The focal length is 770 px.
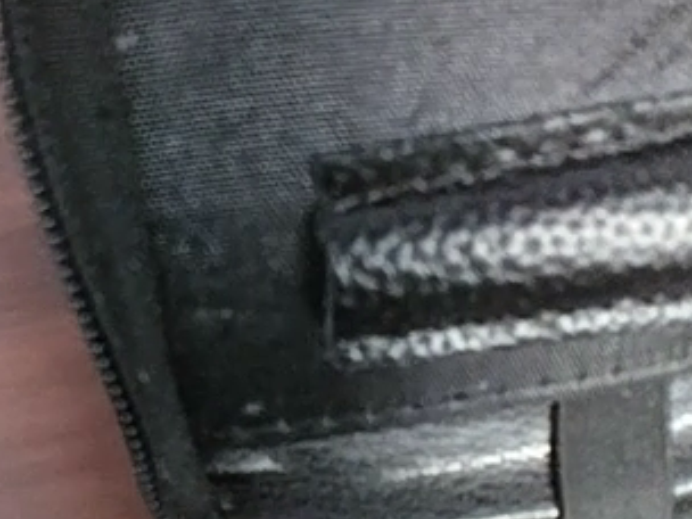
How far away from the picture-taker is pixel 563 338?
104 millimetres

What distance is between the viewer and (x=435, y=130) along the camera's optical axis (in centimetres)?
10.0

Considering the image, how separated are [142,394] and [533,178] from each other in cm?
5.8

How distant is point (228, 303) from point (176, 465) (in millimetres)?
21

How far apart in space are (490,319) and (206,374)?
0.124ft

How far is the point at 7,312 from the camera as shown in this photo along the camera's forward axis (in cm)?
9.9

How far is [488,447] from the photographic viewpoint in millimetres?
103

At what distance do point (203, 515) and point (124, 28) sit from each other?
6.3 centimetres

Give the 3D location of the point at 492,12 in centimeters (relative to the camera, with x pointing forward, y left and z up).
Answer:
(10.2, -2.1, 3.4)

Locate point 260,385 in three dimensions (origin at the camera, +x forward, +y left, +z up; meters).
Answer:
(0.095, 0.011, -0.016)

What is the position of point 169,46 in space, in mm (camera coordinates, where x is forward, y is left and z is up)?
(92, 22, 27)

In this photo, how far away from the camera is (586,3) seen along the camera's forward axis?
0.11 metres

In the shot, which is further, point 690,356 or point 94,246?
point 690,356

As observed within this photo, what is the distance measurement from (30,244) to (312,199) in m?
0.04

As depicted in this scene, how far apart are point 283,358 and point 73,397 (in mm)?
30

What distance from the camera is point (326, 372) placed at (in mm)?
97

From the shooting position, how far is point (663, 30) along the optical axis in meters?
0.11

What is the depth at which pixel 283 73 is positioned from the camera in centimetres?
9.6

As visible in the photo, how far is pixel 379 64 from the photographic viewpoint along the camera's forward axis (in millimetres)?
99
